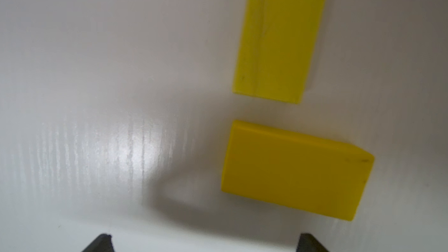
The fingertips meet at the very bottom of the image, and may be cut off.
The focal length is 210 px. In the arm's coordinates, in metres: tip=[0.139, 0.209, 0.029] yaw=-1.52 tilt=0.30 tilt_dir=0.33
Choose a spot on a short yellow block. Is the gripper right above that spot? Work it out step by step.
Short yellow block: pixel (295, 171)
Going straight down, the gripper lands at: (205, 218)
Gap right in the image ≈ 0.041 m
Gap up in the image ≈ 0.033 m
Image right, in the arm's axes = (cos(yaw), sin(yaw)) = (cos(-1.52), sin(-1.52)) = (0.051, -0.999)
Image up, in the arm's axes = (-sin(yaw), cos(yaw)) = (0.999, 0.051)
Move = gap right · image right + gap up · image up = 0.041 · (0.051, -0.999) + 0.033 · (0.999, 0.051) = (0.035, -0.039) m
Target = tip + move = (0.139, 0.209) + (0.035, -0.039) = (0.174, 0.170) m
Distance to move = √(0.035² + (-0.039)²) = 0.052 m
Lined up (within 0.02 m)? 0.052 ≥ 0.02, so no
